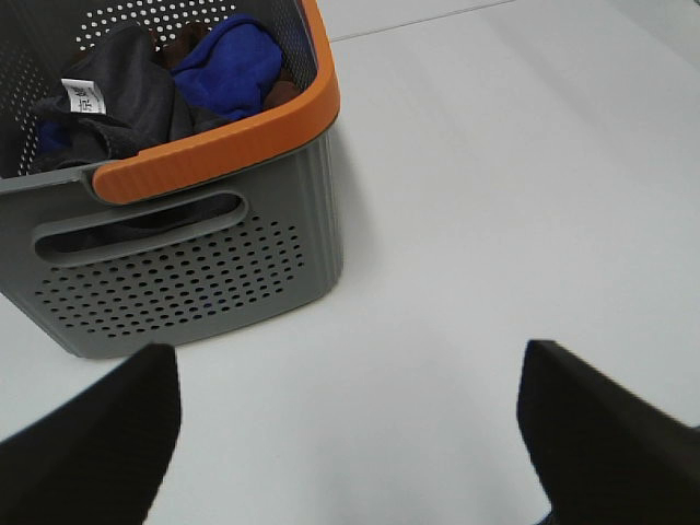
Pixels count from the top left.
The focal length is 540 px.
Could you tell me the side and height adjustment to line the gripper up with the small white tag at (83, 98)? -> left: 20.1 centimeters, up: 2.3 centimeters
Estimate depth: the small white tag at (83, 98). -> 42.5 centimeters
